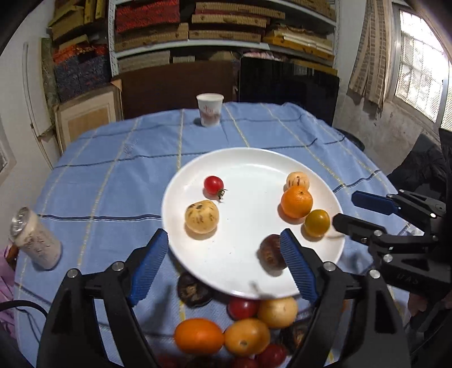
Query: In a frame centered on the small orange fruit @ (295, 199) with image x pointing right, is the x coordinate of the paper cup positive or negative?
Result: negative
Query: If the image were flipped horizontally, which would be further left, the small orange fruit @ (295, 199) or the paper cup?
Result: the small orange fruit
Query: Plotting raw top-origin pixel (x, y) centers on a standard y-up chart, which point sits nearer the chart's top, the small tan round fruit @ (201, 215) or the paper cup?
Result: the small tan round fruit
